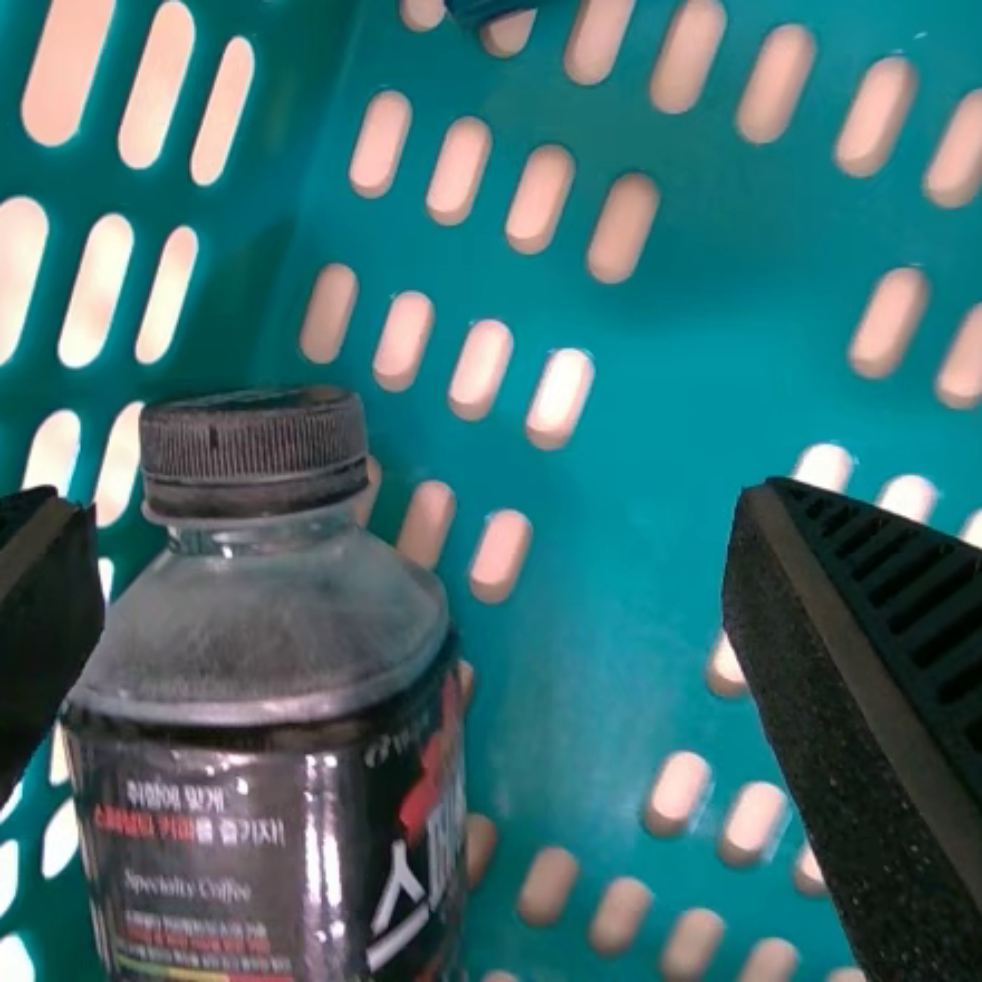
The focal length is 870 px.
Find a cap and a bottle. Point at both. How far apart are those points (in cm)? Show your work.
Cap: pixel (246, 451), depth ≈ 14.0 cm
Bottle: pixel (262, 715), depth ≈ 13.4 cm
Gap across the image ≈ 4.1 cm
Depth gap = 14.0 − 13.4 = 0.6 cm
Total distance = √(gap across the image² + depth gap²) = √(4.1² + 0.6²) = 4.1 cm
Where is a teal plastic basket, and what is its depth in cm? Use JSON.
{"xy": [902, 291], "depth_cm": 17.0}
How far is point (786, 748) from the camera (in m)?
0.098
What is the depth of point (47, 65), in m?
0.116
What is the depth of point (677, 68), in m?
0.169
